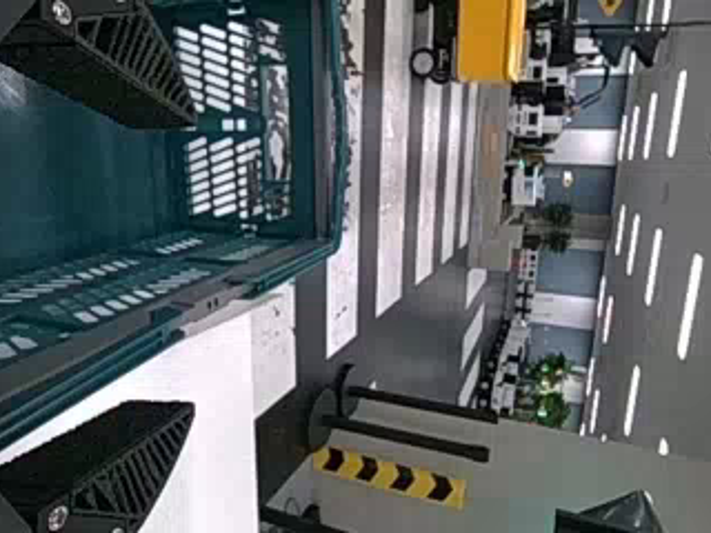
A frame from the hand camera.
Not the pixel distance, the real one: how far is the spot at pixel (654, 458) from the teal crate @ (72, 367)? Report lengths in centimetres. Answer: 307.1 centimetres
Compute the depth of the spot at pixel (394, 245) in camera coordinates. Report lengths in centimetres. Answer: 340.6 centimetres
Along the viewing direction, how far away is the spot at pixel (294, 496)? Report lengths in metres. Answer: 2.394 metres
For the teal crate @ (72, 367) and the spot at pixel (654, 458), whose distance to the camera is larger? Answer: the spot at pixel (654, 458)
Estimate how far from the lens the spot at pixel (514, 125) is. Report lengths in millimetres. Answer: 8191 millimetres
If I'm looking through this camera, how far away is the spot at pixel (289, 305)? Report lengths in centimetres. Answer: 215.7 centimetres
